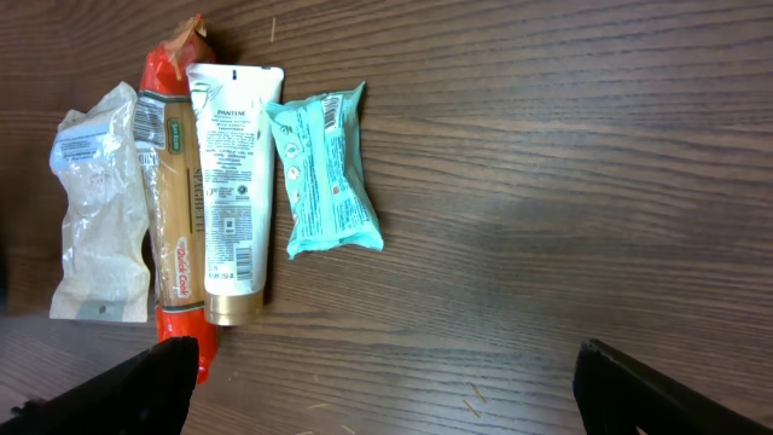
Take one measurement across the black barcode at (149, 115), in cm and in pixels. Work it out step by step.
True span ≈ 3.4 cm
Edges: (149, 99), (149, 143)
Span in pixels = 143 - 99 = 44 px
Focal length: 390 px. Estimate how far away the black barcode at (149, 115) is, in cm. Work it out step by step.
Depth = focal length · true span / span in pixels = 390 · 3.4 / 44 = 30.1 cm
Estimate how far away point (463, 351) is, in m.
0.297
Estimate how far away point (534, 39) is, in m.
0.263
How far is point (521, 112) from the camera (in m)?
0.270
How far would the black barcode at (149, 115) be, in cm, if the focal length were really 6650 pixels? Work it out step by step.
Depth = focal length · true span / span in pixels = 6650 · 3.4 / 44 = 513.9 cm
